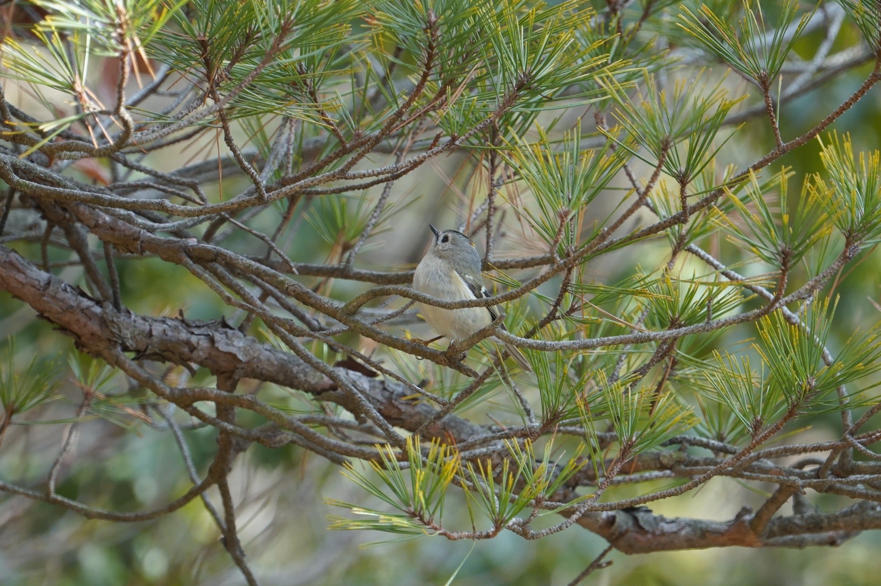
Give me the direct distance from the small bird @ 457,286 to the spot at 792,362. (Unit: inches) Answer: 6.9
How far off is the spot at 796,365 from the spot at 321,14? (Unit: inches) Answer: 8.8
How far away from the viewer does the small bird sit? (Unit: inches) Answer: 20.0
